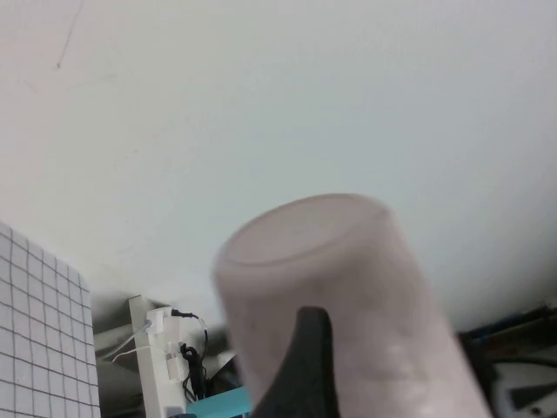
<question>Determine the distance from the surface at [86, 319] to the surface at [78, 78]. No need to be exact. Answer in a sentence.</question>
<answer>It comes to 21 in.</answer>
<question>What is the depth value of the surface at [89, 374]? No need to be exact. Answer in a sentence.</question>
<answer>I'd estimate 37 in.</answer>
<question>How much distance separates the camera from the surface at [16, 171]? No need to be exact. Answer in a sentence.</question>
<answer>It's about 28 in away.</answer>
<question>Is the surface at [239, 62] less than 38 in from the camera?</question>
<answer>yes</answer>
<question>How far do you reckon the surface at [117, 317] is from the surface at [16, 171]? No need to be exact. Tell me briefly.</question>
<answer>About 21 in, straight-line.</answer>
